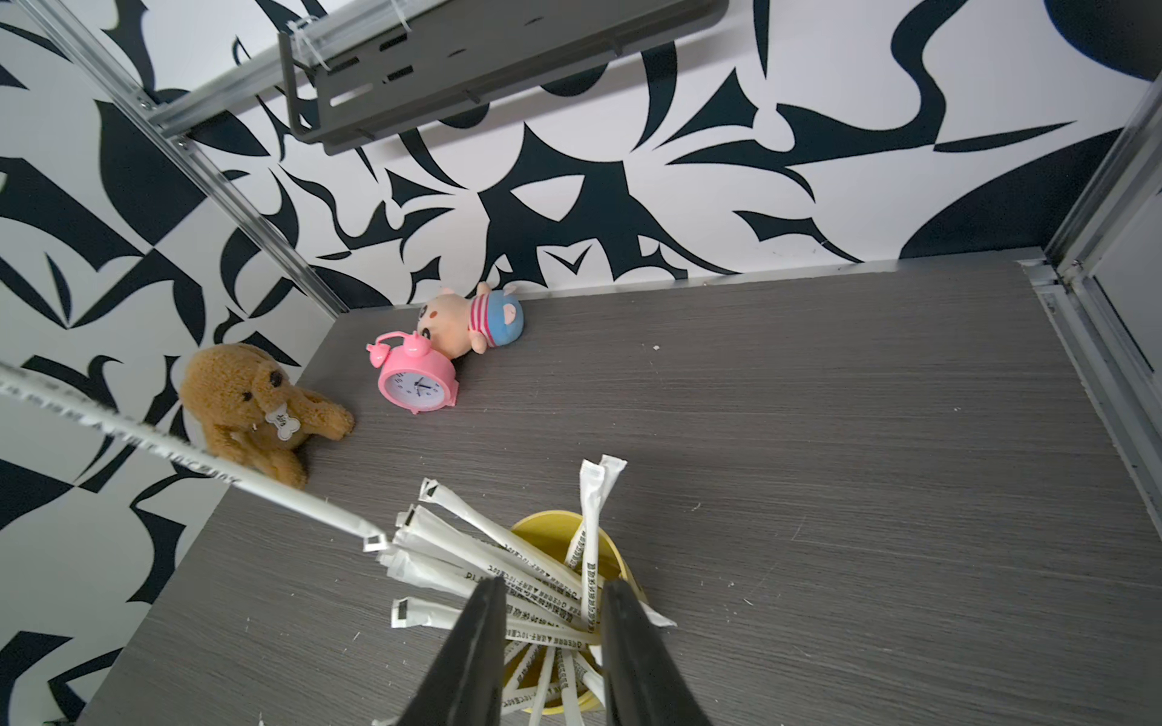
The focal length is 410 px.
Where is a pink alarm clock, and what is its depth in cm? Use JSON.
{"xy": [417, 374], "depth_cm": 56.9}
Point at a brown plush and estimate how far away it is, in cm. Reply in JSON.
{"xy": [236, 386], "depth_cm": 53.1}
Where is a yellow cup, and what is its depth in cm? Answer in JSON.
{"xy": [546, 527], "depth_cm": 32.2}
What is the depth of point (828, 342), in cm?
47.5
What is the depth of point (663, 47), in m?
0.422
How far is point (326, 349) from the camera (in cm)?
85.7
